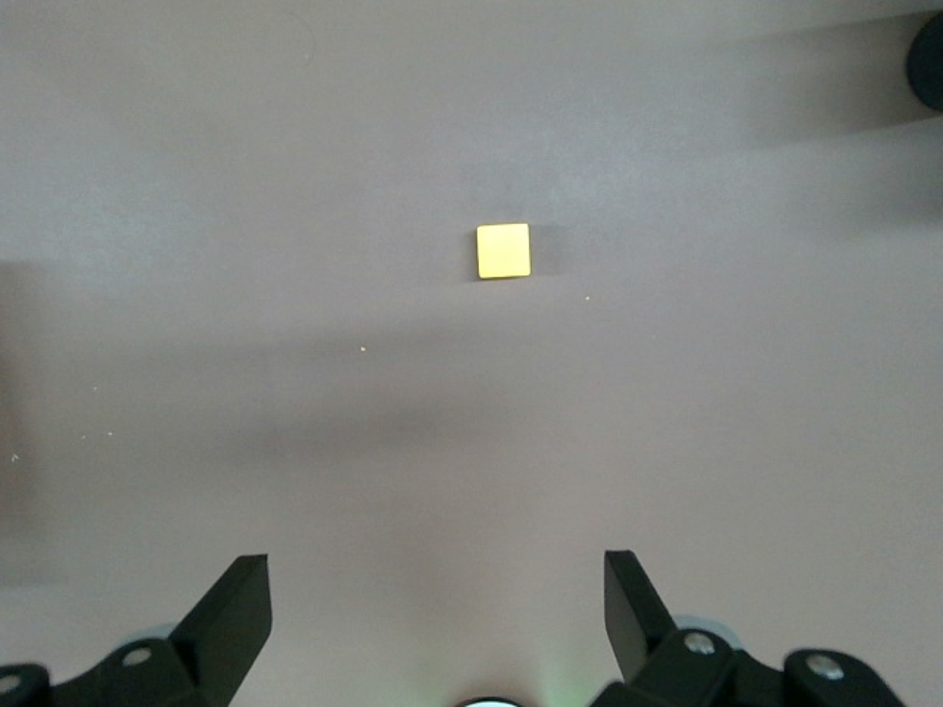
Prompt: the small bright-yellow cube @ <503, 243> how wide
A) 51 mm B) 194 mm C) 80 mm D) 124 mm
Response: A) 51 mm

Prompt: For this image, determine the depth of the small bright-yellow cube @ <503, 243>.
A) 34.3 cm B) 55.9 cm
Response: B) 55.9 cm

